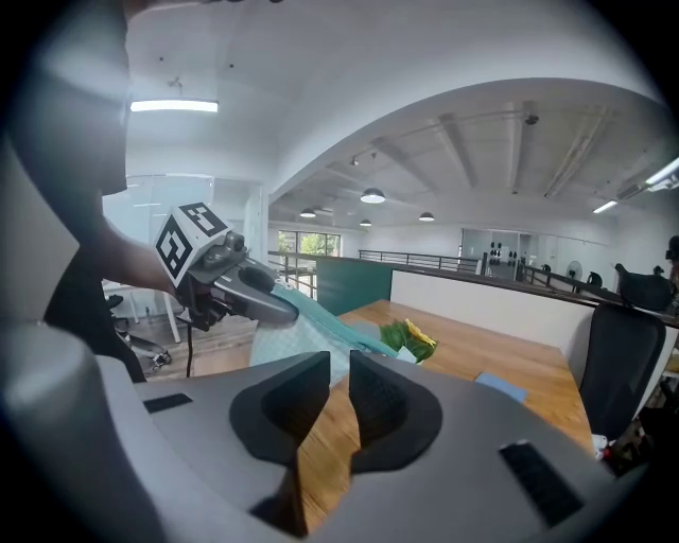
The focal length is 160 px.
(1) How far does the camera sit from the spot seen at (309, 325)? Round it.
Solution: 0.2 meters
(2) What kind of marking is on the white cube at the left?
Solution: It has black, blocky square patterns that look like fiducial markers.
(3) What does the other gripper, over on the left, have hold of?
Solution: Light teal, fabric-like material
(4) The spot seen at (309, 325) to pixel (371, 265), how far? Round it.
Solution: 0.9 meters
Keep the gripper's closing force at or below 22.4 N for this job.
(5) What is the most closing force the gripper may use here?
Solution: 22.4 N
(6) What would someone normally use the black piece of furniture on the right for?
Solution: Sitting on
